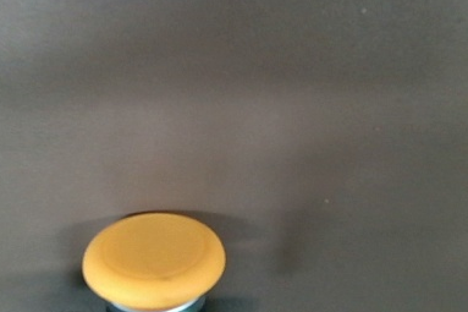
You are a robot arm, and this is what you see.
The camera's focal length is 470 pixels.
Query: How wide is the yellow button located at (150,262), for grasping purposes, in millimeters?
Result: 37
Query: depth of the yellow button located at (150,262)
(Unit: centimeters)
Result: 12.4
